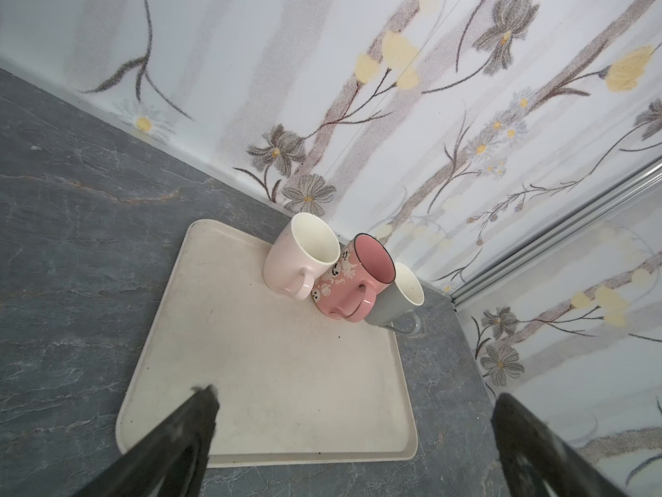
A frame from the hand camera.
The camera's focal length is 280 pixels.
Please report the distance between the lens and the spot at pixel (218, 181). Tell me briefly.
In this image, the depth of the spot at pixel (218, 181) is roughly 480 millimetres.
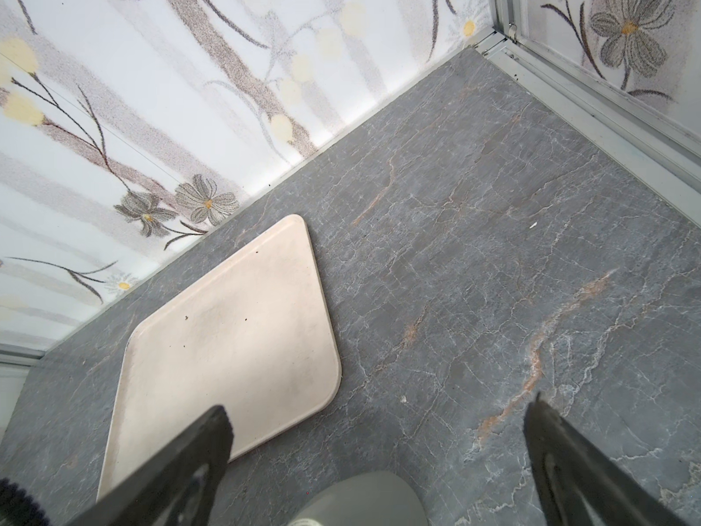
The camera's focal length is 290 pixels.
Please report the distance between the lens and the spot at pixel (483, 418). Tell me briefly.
In this image, the depth of the spot at pixel (483, 418) is roughly 239 millimetres.
